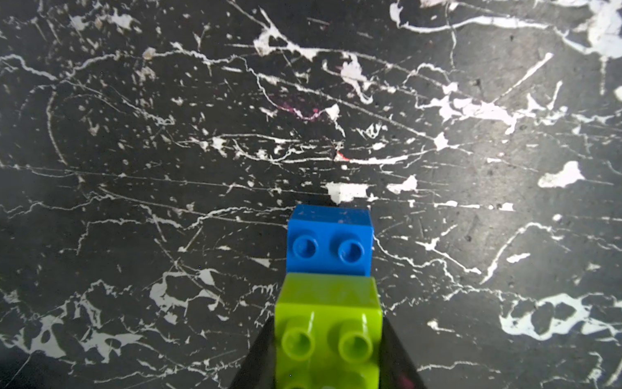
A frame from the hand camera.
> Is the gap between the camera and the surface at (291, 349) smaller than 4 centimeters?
No
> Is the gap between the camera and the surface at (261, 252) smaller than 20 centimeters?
Yes
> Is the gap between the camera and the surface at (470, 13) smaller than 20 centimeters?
Yes
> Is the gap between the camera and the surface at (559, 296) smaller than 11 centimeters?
No
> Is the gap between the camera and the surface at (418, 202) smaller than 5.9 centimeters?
No
